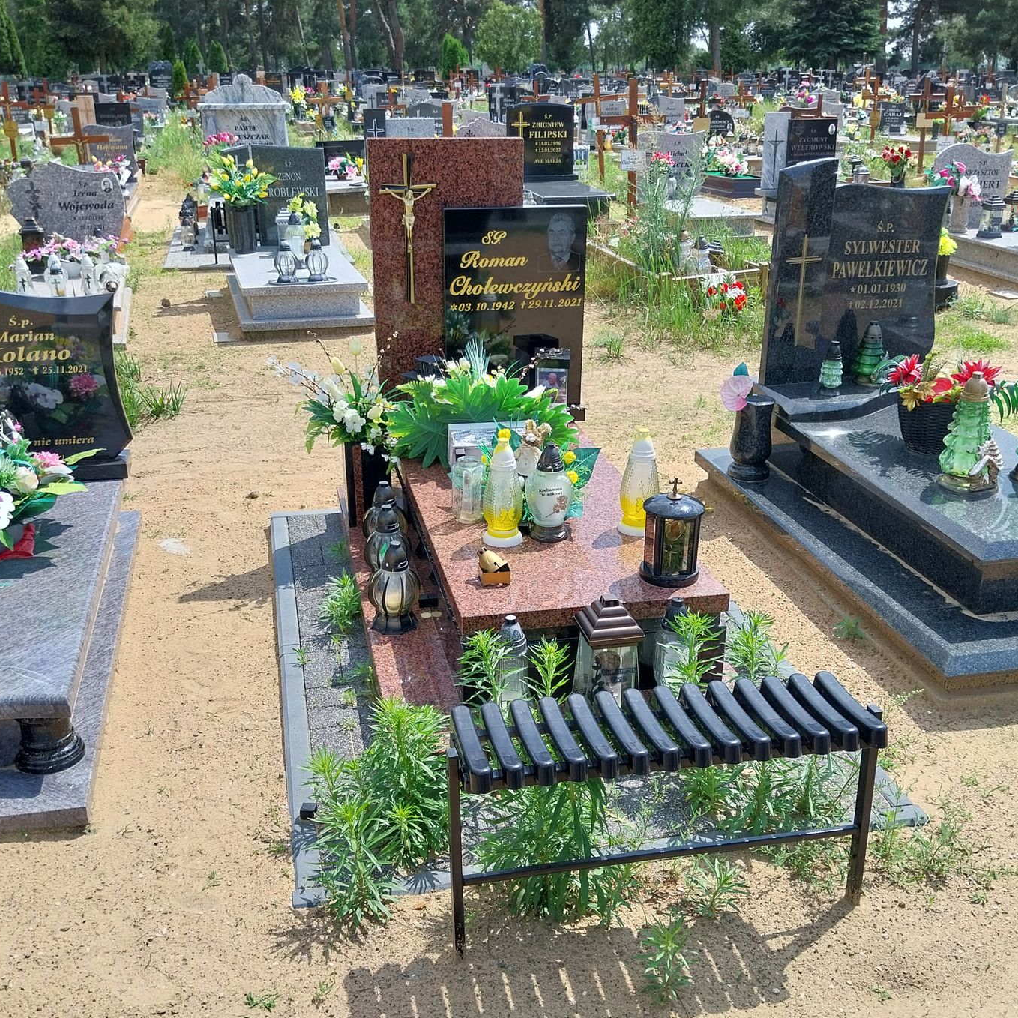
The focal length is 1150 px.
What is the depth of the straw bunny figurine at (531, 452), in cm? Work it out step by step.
Opposite edges: (541, 423), (523, 479)
Real size ≈ 16.7 cm
Size in pixels = √((541 - 523)² + (479 - 423)²) = 59 px
Distance from the camera = focal length × real size / size in pixels = 1150 × 16.7 / 59 = 325.5 cm
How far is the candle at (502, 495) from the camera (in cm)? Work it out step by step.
Opposite edges: (502, 429), (502, 548)
Real size ≈ 30.9 cm
Size in pixels = 548 - 429 = 119 px
Distance from the camera = focal length × real size / size in pixels = 1150 × 30.9 / 119 = 298.6 cm
